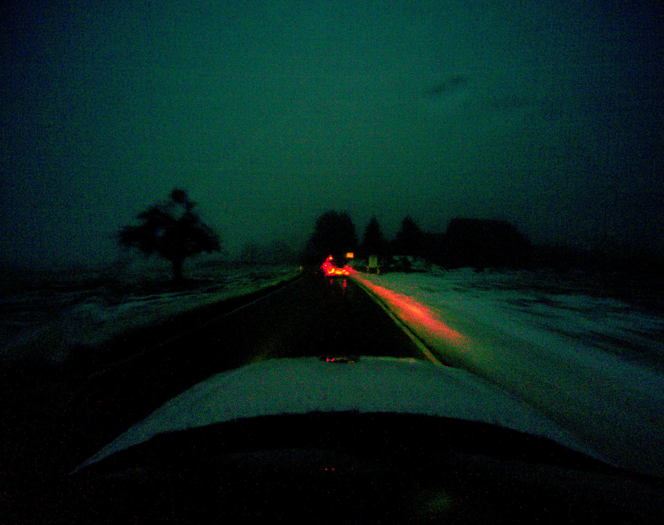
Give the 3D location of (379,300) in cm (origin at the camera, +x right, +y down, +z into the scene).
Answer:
(167, 151, 960)

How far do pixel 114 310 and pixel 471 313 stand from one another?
39.3 ft

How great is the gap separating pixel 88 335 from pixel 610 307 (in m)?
13.6

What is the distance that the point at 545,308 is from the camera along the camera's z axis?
7.65 metres

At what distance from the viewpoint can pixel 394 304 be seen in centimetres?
885

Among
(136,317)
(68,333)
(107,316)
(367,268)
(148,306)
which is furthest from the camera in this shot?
(367,268)

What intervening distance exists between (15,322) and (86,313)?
1457 mm

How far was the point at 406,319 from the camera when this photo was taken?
21.7 feet

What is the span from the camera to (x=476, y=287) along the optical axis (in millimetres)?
14500

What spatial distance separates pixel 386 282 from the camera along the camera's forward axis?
58.4 ft

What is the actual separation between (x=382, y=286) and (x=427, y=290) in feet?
7.82

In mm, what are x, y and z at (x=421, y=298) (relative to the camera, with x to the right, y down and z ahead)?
(3151, 1385, 9237)

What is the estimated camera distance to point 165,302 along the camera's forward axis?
33.2ft

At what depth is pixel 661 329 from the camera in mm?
5449

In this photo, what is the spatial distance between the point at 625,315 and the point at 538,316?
224 cm

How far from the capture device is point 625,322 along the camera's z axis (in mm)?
6009

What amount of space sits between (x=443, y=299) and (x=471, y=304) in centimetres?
144

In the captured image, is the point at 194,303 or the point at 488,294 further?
the point at 488,294

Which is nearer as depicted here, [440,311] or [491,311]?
[440,311]

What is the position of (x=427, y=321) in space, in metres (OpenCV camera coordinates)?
(2.20, 1.44, 6.00)

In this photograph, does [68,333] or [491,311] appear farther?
[491,311]

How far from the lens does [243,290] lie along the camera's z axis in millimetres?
13385

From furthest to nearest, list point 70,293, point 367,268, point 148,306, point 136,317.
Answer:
point 367,268, point 70,293, point 148,306, point 136,317
